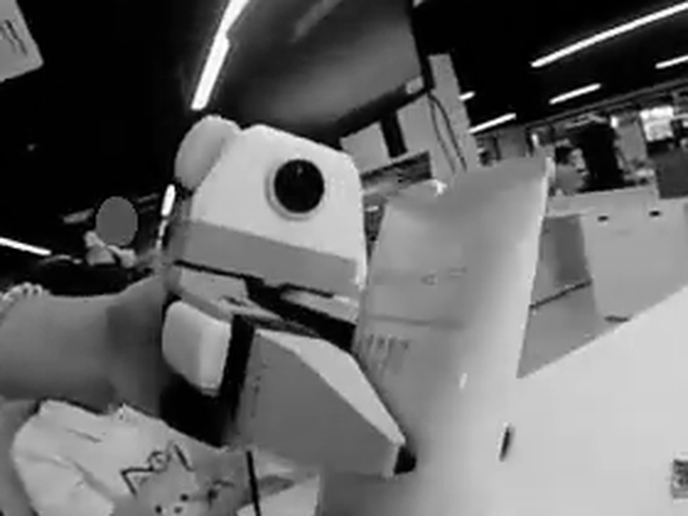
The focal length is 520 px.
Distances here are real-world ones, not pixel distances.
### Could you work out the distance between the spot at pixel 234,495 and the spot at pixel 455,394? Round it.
85cm

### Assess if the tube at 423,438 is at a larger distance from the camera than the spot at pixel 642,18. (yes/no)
no

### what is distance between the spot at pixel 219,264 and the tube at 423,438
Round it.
12cm

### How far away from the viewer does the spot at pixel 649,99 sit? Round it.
530cm

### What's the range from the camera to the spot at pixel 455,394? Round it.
9cm

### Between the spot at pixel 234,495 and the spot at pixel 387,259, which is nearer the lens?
the spot at pixel 387,259

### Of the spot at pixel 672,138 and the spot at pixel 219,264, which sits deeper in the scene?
the spot at pixel 672,138

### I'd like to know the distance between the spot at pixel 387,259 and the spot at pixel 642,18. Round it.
586cm

